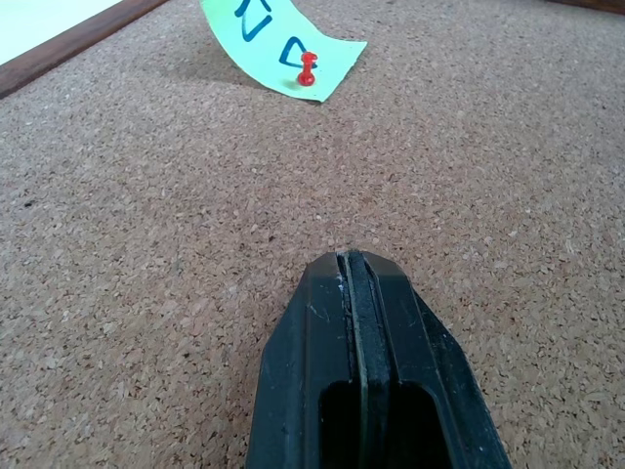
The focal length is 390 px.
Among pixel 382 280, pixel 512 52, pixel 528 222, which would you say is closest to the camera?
pixel 382 280

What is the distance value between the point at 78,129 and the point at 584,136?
0.199 meters

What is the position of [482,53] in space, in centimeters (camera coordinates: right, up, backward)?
(8.5, 9.2, -18.7)

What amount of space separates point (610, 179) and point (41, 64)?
24.1cm

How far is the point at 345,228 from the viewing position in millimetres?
120

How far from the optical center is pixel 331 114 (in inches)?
6.08

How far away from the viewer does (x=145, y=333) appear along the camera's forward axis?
9.8 cm

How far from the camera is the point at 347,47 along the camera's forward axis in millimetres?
186

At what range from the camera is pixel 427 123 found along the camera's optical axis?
0.500ft

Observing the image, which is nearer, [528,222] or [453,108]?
[528,222]

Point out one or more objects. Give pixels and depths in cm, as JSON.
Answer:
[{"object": "red pushpin", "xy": [307, 69], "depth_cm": 16.8}]

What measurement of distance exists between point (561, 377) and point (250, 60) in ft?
0.539

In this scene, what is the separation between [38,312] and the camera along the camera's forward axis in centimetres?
10.1

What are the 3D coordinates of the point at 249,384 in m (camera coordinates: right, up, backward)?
(-0.015, -0.035, -0.091)

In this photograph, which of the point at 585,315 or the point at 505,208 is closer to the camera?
the point at 585,315

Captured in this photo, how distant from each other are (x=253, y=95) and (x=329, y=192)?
0.211ft

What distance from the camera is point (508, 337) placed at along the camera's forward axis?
0.326 ft

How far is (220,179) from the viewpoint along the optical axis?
5.16 inches
